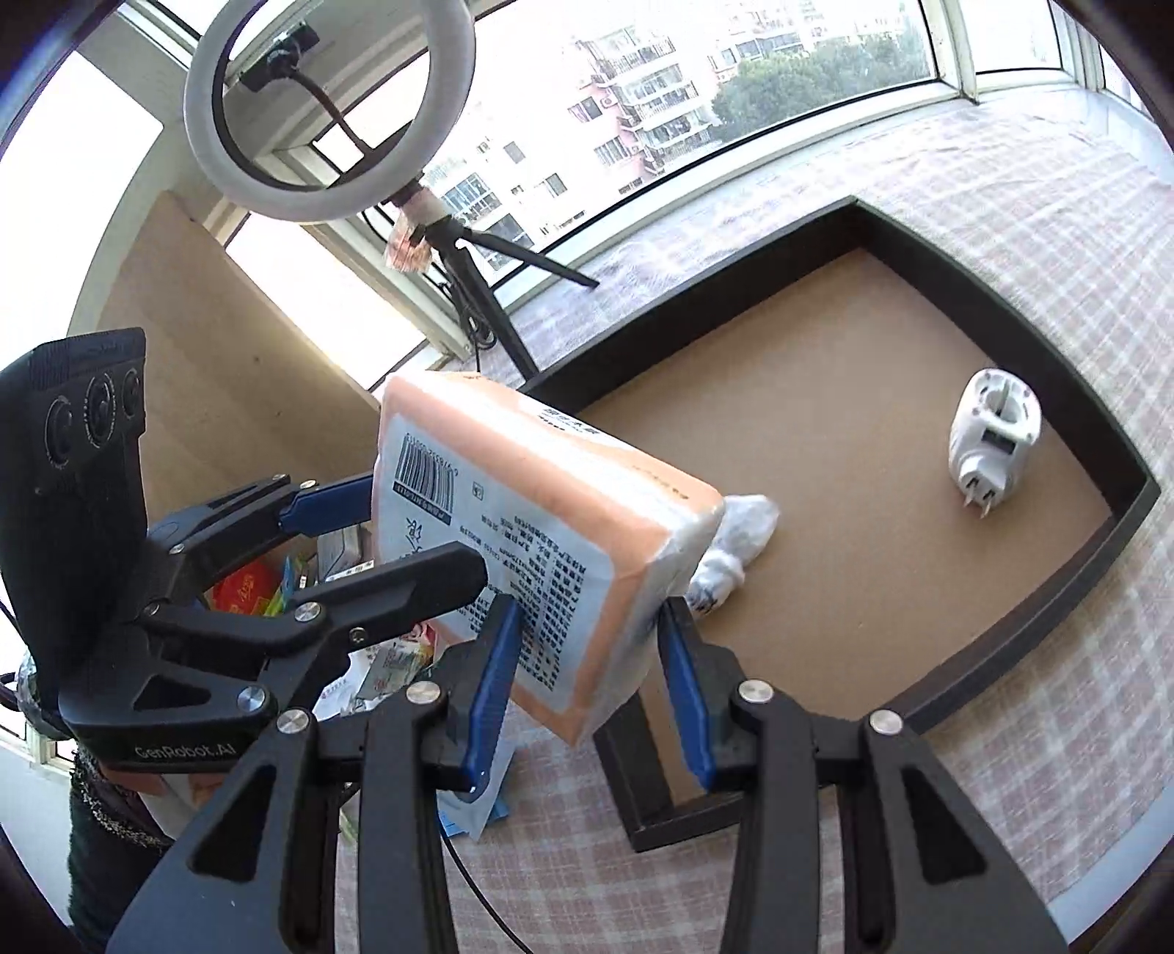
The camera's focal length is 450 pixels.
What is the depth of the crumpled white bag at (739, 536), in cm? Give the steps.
Real span ~ 6.9 cm
Edge pixels: (707, 613), (757, 495)
Apparent span = sqrt((757 - 707)**2 + (613 - 495)**2) = 128 px
Distance from the camera = focal length * real span / apparent span = 450 * 6.9 / 128 = 24.3 cm
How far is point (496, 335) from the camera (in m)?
0.355
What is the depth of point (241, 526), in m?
0.130
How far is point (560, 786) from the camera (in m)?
0.242
